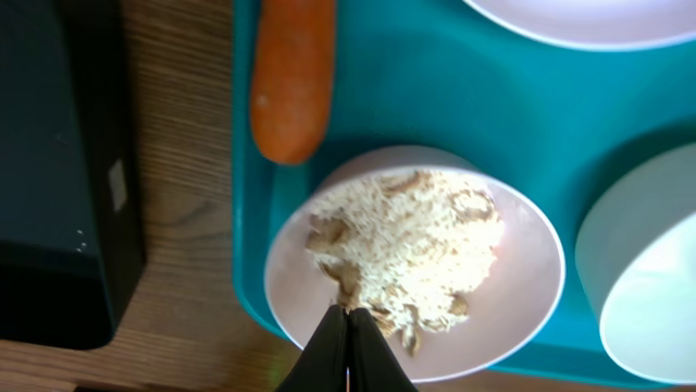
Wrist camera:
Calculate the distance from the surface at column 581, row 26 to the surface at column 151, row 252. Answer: The real-world distance between the surface at column 581, row 26 and the surface at column 151, row 252 is approximately 22.9 centimeters.
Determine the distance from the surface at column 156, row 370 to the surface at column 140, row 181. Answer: The segment joining the surface at column 156, row 370 and the surface at column 140, row 181 has a length of 16.7 centimeters.
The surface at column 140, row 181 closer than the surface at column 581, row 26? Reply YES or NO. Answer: NO
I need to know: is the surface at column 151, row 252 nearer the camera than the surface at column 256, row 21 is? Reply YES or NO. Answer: NO
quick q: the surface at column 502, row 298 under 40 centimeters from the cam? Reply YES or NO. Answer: YES
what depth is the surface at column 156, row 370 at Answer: The surface at column 156, row 370 sits 26.4 centimeters from the camera.
